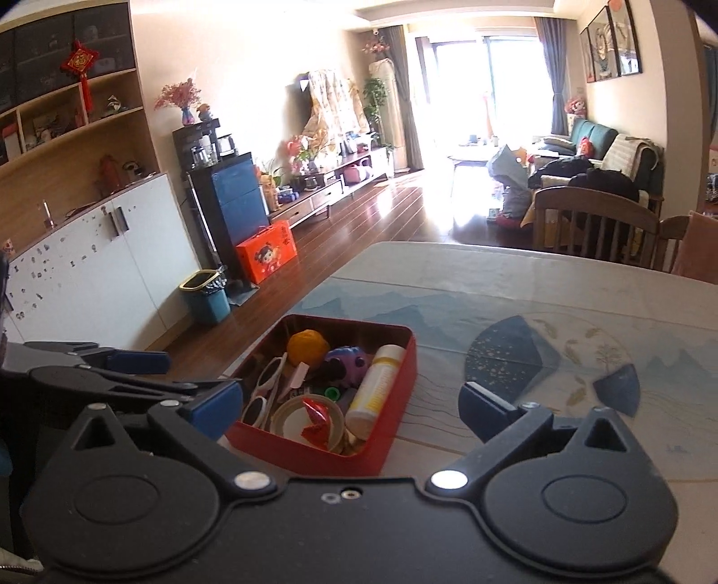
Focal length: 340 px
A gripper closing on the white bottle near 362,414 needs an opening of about 3.0 centimeters.
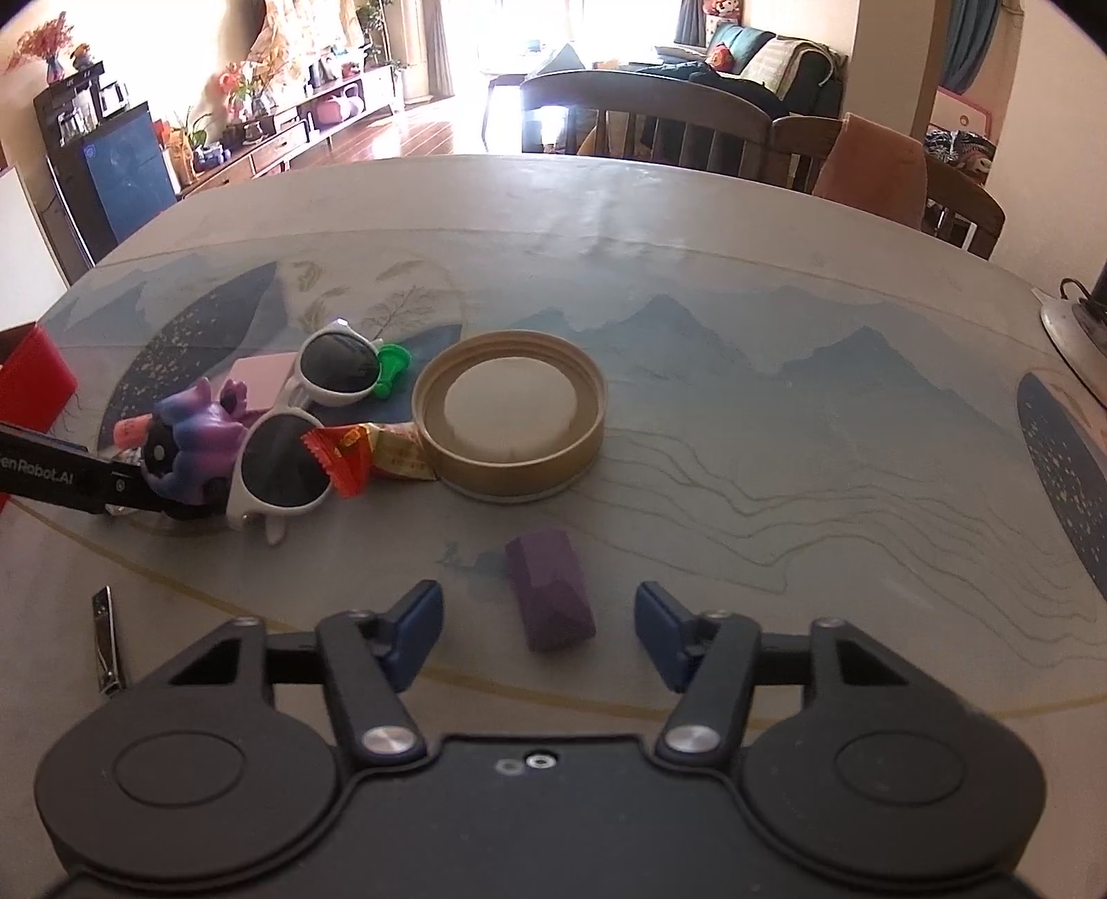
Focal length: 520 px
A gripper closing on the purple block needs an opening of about 2.2 centimeters.
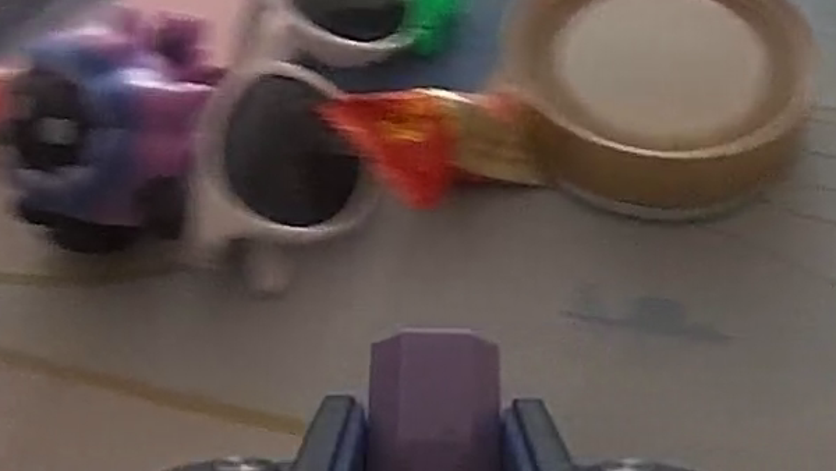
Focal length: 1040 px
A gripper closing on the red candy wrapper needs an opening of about 2.6 centimeters.
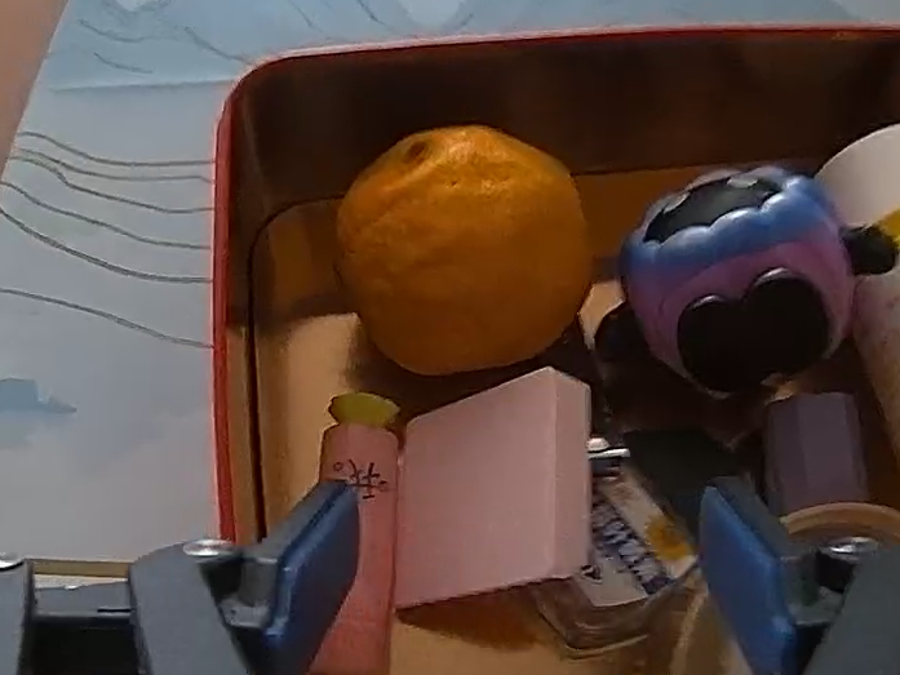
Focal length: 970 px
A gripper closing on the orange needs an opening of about 5.0 centimeters.
